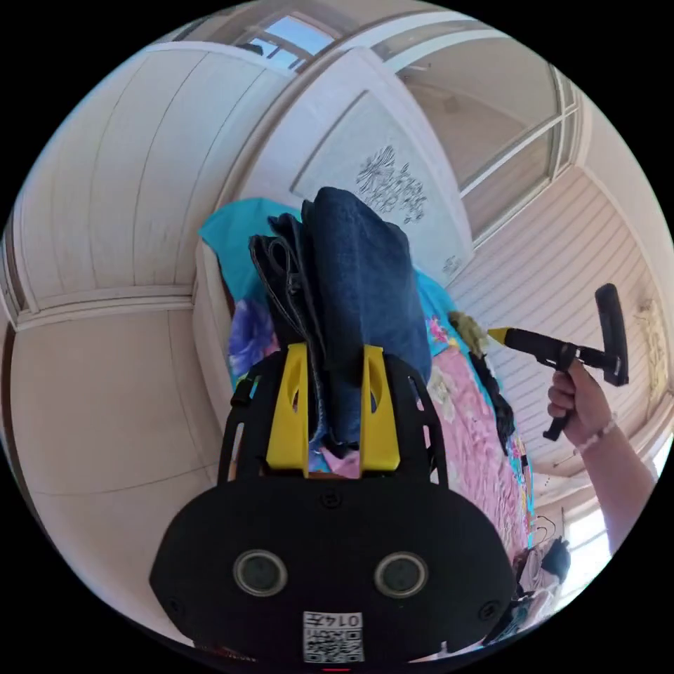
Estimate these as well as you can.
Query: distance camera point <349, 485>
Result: 1.9 in
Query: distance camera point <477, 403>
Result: 27.9 in
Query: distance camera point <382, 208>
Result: 27.6 in
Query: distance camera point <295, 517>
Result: 1.6 in
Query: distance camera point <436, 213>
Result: 34.6 in
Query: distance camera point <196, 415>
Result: 25.5 in
